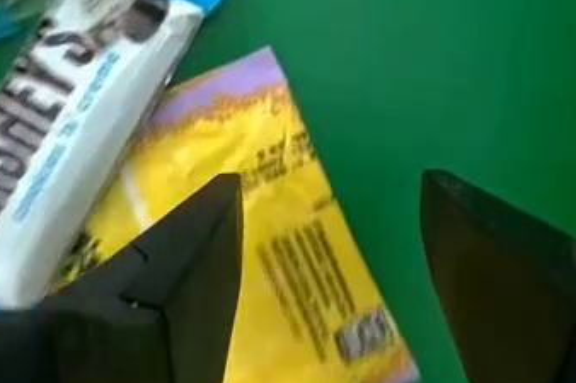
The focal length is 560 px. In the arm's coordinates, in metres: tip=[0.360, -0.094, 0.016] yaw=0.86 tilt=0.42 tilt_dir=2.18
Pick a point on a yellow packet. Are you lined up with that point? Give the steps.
Yellow packet: pixel (285, 266)
Spot straight below the gripper: (316, 198)
Error right in the image ≈ -0.007 m
Error up in the image ≈ -0.014 m
Image right, in the arm's axes = (cos(yaw), sin(yaw)) = (cos(0.86), sin(0.86)) = (0.652, 0.758)
Image up, in the arm's axes = (-sin(yaw), cos(yaw)) = (-0.758, 0.652)
Move = error right × image right + error up × image up = -0.007 × (0.652, 0.758) + (-0.014) × (-0.758, 0.652) = (0.006, -0.014) m
New position = tip + move = (0.360, -0.094) + (0.006, -0.014) = (0.366, -0.108) m
Length of the move = √(0.006² + (-0.014)²) = 0.015 m
Lined up (within 0.02 m)? 0.015 < 0.02, so yes
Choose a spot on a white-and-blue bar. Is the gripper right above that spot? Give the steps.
White-and-blue bar: pixel (46, 174)
Spot straight below the gripper: (316, 198)
Error right in the image ≈ -0.056 m
Error up in the image ≈ 0.006 m
Image right, in the arm's axes = (cos(yaw), sin(yaw)) = (cos(0.86), sin(0.86)) = (0.652, 0.758)
Image up, in the arm's axes = (-sin(yaw), cos(yaw)) = (-0.758, 0.652)
Move = error right × image right + error up × image up = -0.056 × (0.652, 0.758) + 0.006 × (-0.758, 0.652) = (-0.041, -0.039) m
New position = tip + move = (0.360, -0.094) + (-0.041, -0.039) = (0.319, -0.133) m
Length of the move = √((-0.041)² + (-0.039)²) = 0.057 m
Lined up (within 0.02 m)? 0.057 ≥ 0.02, so no
